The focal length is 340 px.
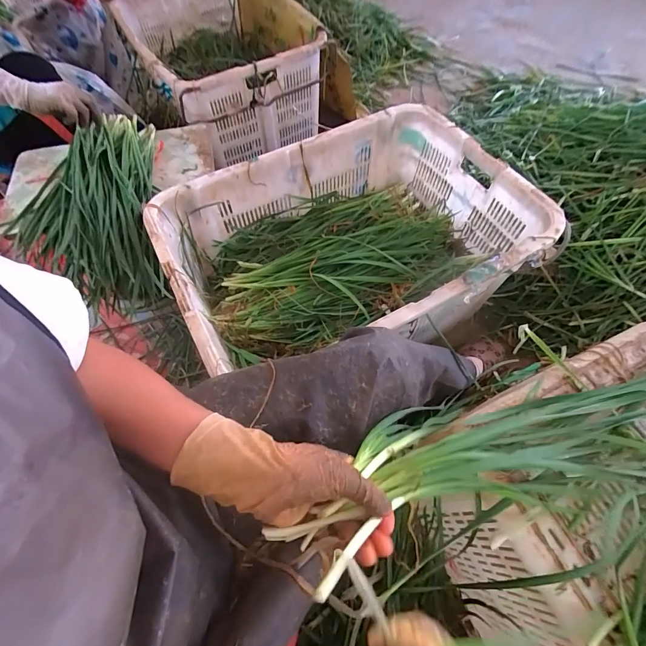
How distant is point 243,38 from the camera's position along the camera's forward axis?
49.45 inches

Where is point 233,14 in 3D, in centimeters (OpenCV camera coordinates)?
(-30.7, -105.2, 116.1)

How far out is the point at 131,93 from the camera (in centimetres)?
125.9

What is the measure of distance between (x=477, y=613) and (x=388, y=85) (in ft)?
6.256

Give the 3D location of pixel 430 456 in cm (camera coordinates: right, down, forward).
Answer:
(10.3, 12.8, 32.7)

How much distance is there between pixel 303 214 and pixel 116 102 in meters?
0.590

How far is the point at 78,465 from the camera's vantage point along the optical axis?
219 mm

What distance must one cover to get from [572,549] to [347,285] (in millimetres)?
514

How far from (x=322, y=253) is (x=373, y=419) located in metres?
0.467

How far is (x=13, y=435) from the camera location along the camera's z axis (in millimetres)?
188

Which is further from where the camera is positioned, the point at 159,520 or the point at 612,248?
the point at 612,248

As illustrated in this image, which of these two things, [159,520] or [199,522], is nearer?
[159,520]

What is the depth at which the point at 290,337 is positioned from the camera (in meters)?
0.674

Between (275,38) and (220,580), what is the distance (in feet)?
4.709

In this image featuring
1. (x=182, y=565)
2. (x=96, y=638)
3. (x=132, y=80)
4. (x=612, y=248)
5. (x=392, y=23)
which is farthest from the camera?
(x=392, y=23)

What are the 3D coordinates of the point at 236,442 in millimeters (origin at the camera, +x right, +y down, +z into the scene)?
(-74, 102, 290)

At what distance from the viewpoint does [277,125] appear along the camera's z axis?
1.090 meters

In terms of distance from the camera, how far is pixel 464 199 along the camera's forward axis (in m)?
0.795

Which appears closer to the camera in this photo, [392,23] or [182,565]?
[182,565]

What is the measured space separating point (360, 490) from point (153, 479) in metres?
0.207

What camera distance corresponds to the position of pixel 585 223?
837 mm

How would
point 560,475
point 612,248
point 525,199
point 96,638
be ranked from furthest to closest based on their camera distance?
point 612,248
point 525,199
point 560,475
point 96,638

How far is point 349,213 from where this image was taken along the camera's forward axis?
854 millimetres
